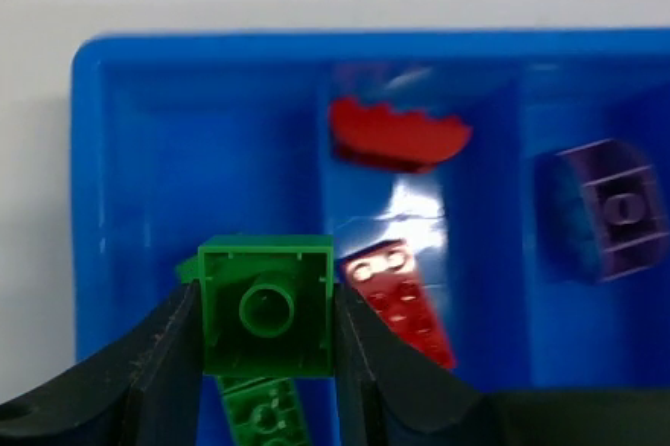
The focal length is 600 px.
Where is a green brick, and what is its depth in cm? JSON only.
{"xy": [268, 428], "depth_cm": 26.3}
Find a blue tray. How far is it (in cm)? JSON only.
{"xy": [201, 131], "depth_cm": 29.2}
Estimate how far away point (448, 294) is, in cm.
29.3
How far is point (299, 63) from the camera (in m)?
0.221
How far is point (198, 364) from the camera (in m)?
0.132
